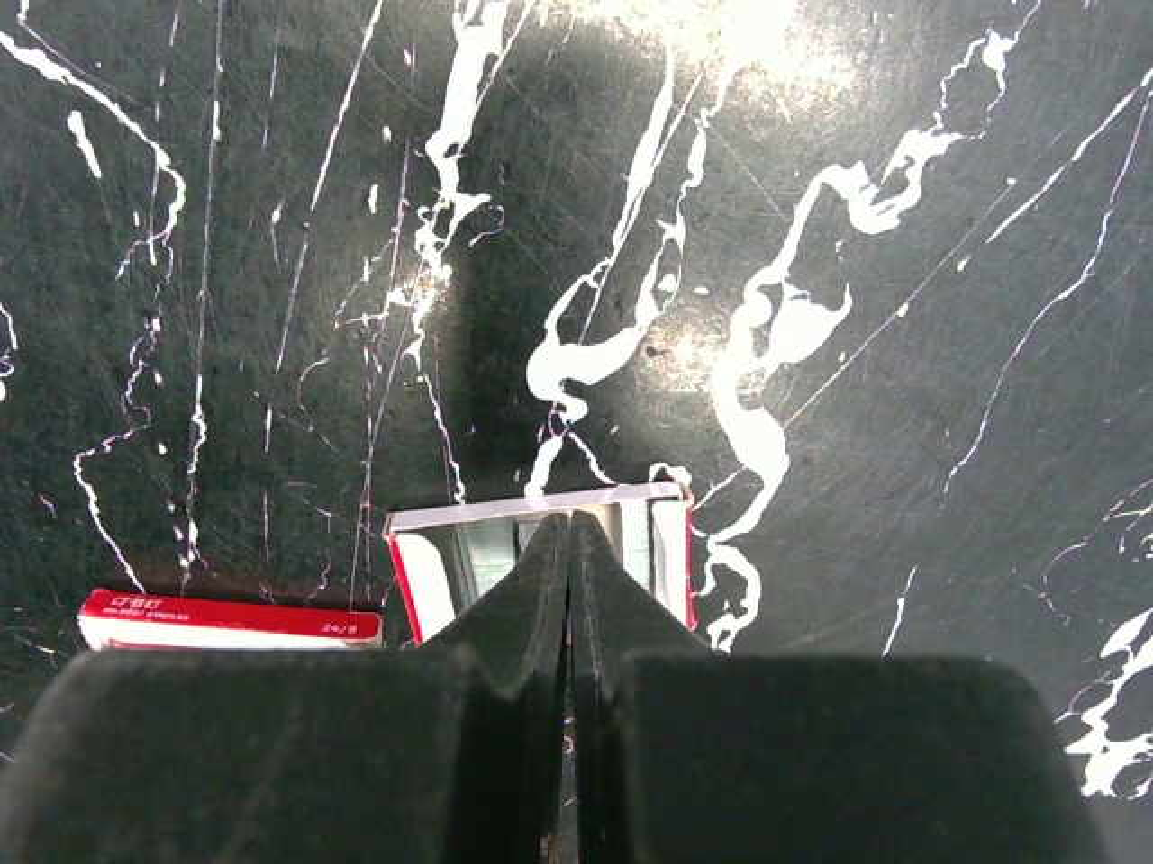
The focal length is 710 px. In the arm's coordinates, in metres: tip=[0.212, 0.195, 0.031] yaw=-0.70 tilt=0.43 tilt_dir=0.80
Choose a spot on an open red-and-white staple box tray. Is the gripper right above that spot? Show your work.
Open red-and-white staple box tray: at (487, 553)
Spot straight below the gripper: (568, 490)
Gap right in the image ≈ -0.019 m
Gap up in the image ≈ -0.013 m
Image right, in the arm's axes = (cos(yaw), sin(yaw)) = (cos(-0.70), sin(-0.70)) = (0.765, -0.644)
Image up, in the arm's axes = (-sin(yaw), cos(yaw)) = (0.644, 0.765)
Move = gap right * image right + gap up * image up = -0.019 * (0.765, -0.644) + (-0.013) * (0.644, 0.765) = (-0.023, 0.002) m
Target = tip + move = (0.212, 0.195) + (-0.023, 0.002) = (0.189, 0.197) m
Length of the move = sqrt((-0.023)^2 + 0.002^2) = 0.023 m
Lined up (within 0.02 m)? 0.023 >= 0.02, so no
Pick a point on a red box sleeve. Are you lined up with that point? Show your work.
Red box sleeve: at (227, 621)
Spot straight below the gripper: (568, 490)
Gap right in the image ≈ -0.082 m
Gap up in the image ≈ -0.030 m
Image right, in the arm's axes = (cos(yaw), sin(yaw)) = (cos(-0.70), sin(-0.70)) = (0.765, -0.644)
Image up, in the arm's axes = (-sin(yaw), cos(yaw)) = (0.644, 0.765)
Move = gap right * image right + gap up * image up = -0.082 * (0.765, -0.644) + (-0.030) * (0.644, 0.765) = (-0.082, 0.030) m
Target = tip + move = (0.212, 0.195) + (-0.082, 0.030) = (0.130, 0.225) m
Length of the move = sqrt((-0.082)^2 + 0.030^2) = 0.087 m
Lined up (within 0.02 m)? 0.087 >= 0.02, so no
